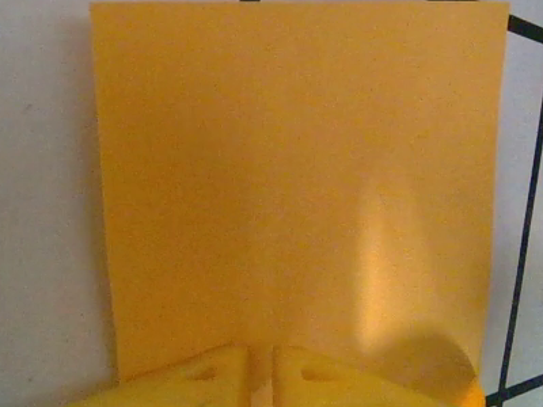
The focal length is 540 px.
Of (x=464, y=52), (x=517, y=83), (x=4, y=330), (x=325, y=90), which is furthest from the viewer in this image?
(x=517, y=83)

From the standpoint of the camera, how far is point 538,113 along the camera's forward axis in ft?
0.476

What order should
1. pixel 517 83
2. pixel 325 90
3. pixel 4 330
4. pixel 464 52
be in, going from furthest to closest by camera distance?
pixel 517 83 → pixel 464 52 → pixel 325 90 → pixel 4 330

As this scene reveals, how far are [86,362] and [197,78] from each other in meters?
0.045

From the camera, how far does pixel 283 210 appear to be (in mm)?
93

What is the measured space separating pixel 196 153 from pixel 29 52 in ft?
0.090

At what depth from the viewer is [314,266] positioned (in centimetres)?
10.0

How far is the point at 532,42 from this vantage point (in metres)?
0.137

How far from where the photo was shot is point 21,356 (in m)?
0.072

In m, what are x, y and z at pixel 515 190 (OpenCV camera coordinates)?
(0.064, -0.004, 0.144)

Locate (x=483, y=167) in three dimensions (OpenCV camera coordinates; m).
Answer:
(0.049, -0.008, 0.127)

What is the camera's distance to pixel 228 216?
87 millimetres

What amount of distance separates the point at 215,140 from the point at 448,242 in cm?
6.6

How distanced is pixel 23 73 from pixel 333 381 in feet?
0.194

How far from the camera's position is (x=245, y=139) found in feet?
0.282

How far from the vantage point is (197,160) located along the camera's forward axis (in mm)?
82

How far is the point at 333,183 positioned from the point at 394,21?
0.033 meters

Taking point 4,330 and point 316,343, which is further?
point 316,343

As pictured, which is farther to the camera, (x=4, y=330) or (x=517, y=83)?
(x=517, y=83)

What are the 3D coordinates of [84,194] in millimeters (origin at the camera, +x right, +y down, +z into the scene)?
(-26, -1, 73)

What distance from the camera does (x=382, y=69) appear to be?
0.332ft

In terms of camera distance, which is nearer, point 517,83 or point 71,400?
point 71,400

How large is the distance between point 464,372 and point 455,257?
33mm
